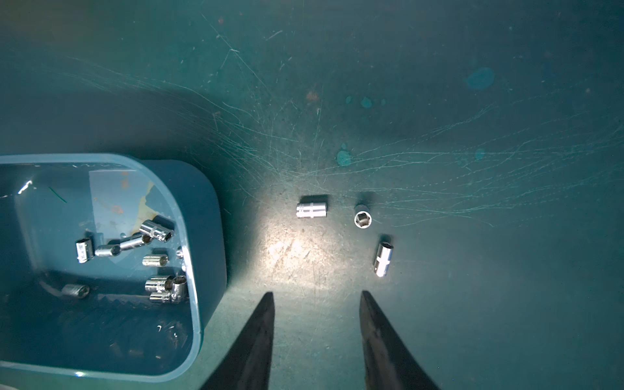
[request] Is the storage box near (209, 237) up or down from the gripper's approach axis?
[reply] Down
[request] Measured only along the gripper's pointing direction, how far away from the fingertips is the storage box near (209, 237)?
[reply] 7.8 cm
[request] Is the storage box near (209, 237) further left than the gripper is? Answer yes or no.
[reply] Yes
